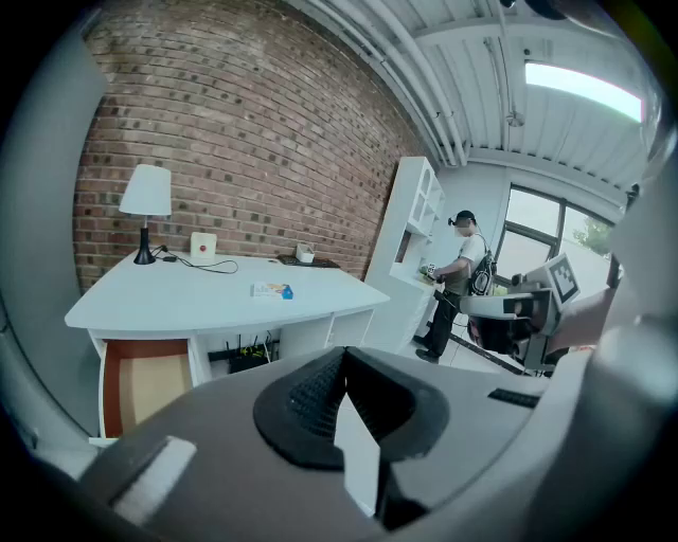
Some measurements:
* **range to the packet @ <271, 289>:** 53 cm
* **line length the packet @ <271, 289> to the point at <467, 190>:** 276 cm
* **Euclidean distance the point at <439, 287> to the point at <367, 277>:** 73 cm
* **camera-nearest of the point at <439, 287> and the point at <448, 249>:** the point at <439, 287>
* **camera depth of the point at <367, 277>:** 161 cm
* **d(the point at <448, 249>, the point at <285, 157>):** 226 cm
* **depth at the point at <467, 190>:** 184 cm
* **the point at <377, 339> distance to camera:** 149 cm
